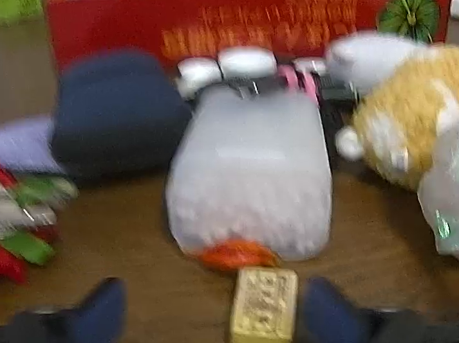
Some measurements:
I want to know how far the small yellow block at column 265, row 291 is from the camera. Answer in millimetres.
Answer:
Roughly 170 millimetres.
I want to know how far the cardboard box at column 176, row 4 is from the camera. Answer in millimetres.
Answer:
Roughly 333 millimetres.
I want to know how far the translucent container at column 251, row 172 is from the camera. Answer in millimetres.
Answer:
Roughly 182 millimetres.
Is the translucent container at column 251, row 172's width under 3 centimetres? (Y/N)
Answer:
N.
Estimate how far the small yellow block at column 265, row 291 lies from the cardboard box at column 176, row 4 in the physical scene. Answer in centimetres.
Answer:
Roughly 23.5 centimetres.
